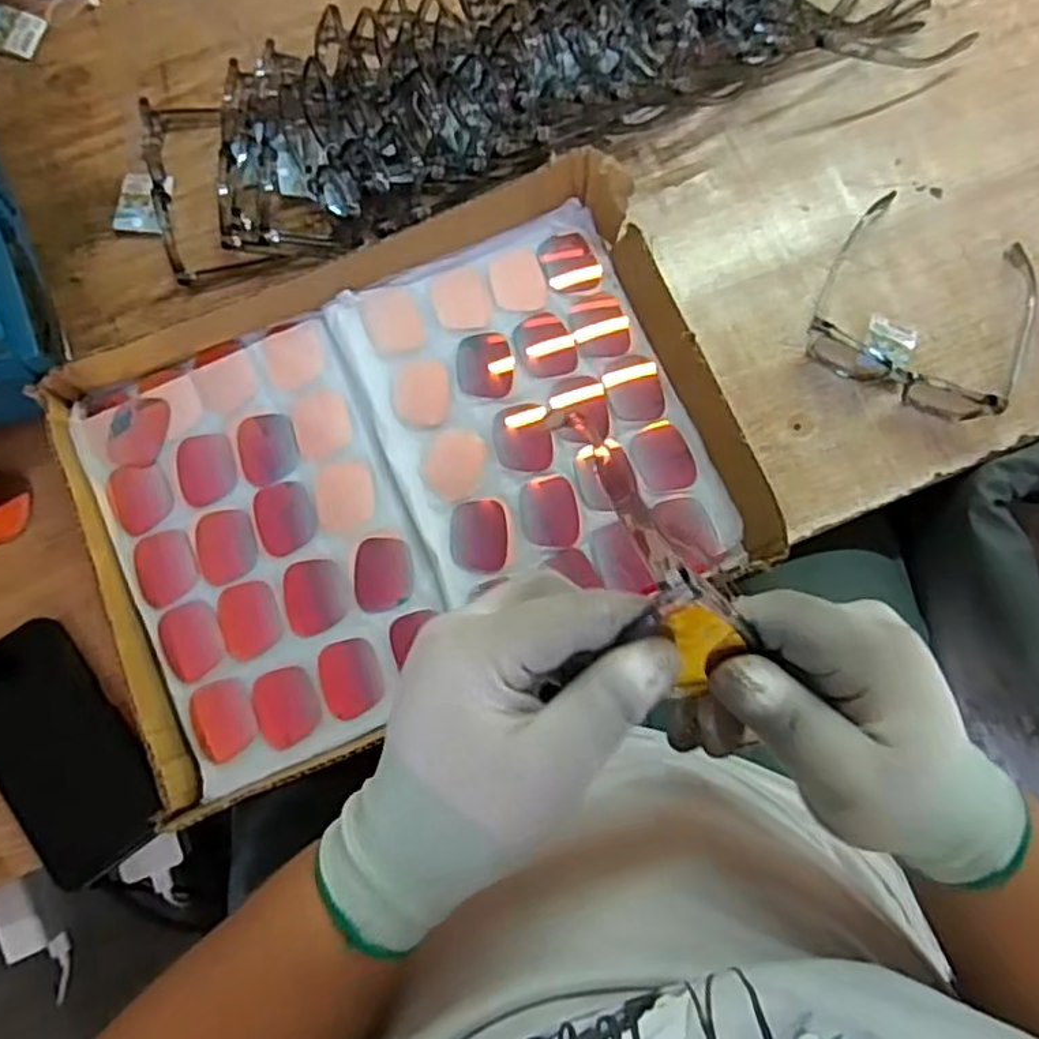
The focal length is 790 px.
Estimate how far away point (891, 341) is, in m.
0.557
